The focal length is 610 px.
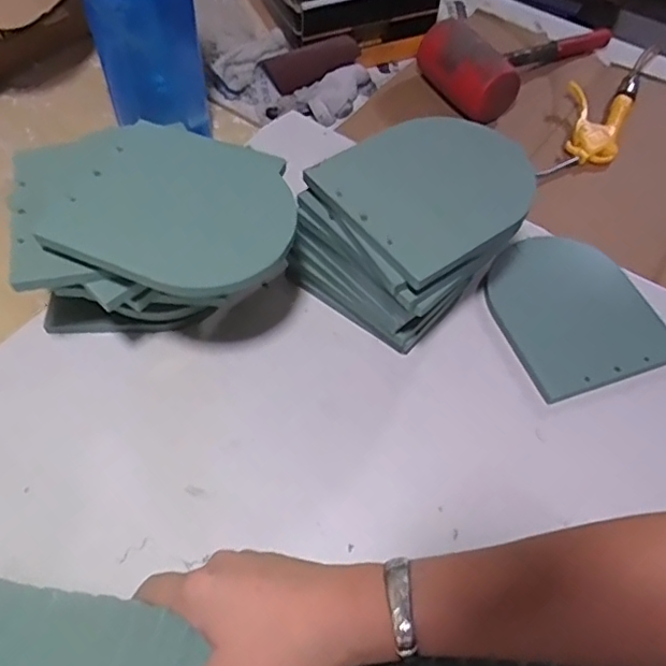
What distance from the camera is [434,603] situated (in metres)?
0.29

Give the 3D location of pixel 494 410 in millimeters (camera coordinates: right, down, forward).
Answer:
(147, 71, 558)

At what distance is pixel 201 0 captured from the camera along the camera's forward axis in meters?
0.96

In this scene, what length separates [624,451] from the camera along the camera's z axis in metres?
0.56

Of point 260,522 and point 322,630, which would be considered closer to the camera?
point 322,630

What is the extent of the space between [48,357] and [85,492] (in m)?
0.14

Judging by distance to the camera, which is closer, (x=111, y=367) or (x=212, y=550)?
(x=212, y=550)

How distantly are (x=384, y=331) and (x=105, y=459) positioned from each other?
0.27 meters

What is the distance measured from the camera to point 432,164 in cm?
58.4

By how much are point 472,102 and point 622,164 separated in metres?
0.21

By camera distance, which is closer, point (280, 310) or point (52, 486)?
point (52, 486)

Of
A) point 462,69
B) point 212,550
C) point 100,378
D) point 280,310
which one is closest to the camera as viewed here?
point 212,550

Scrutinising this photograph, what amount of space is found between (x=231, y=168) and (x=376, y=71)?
469mm

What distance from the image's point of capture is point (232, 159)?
508 mm

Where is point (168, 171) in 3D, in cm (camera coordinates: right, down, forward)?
(-13.2, -12.9, 48.9)

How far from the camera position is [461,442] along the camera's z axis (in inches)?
21.04

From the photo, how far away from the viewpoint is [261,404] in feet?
1.78

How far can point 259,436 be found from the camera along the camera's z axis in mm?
527

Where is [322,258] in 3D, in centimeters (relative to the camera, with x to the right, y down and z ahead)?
(-0.9, -6.9, 56.7)

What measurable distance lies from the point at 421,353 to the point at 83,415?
12.24 inches

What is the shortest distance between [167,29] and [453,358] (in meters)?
0.43

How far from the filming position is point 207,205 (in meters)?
0.48

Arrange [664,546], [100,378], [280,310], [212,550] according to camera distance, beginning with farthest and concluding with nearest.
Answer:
[280,310] > [100,378] > [212,550] > [664,546]
